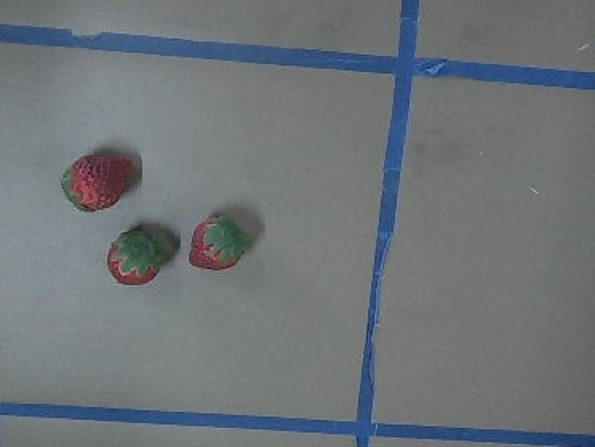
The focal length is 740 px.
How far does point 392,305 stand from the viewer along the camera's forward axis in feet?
1.525

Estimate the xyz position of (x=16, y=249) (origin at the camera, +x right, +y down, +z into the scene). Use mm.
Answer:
(-169, 16, 460)

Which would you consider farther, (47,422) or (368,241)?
(47,422)

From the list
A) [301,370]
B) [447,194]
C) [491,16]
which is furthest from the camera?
[301,370]

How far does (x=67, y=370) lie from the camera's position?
18.95 inches

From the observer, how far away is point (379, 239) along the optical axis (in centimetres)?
45.3

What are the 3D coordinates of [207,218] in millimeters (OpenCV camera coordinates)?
(-54, -3, 452)

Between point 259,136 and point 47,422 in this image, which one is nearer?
point 259,136

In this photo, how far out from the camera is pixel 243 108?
43.3cm

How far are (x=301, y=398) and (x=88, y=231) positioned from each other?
170 mm

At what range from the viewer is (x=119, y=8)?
41.9cm

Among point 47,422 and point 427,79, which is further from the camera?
point 47,422

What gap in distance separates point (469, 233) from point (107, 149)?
221mm

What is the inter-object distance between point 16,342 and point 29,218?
82mm

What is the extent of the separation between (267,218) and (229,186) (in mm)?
30

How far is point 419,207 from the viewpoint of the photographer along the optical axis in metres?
0.447

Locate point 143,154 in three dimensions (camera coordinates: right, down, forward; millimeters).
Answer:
(-90, -40, 443)

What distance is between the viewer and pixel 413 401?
0.483m

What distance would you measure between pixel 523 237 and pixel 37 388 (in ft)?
1.056

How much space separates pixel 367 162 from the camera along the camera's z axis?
44.0cm

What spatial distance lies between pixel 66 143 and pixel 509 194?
0.865 feet

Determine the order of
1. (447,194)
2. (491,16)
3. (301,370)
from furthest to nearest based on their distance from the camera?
(301,370) → (447,194) → (491,16)

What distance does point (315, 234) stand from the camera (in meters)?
0.453
